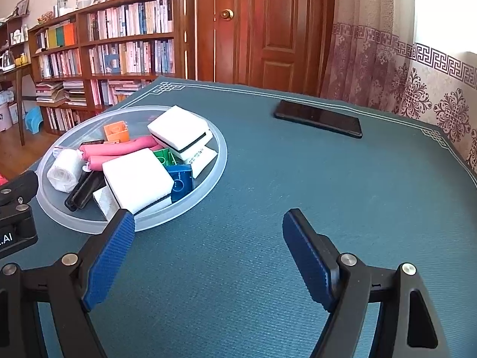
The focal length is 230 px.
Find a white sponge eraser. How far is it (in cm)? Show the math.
Pixel: (138, 180)
Endpoints: (111, 192), (162, 164)
Size in the image = sqrt((162 - 111)**2 + (192 - 164)**2) = 58 px
Physical size ~ 4.9 cm
Depth = focal length * physical size / size in the image = 230 * 4.9 / 58 = 19.4 cm
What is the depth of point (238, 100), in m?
0.458
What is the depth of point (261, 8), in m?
1.076
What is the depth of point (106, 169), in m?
0.185
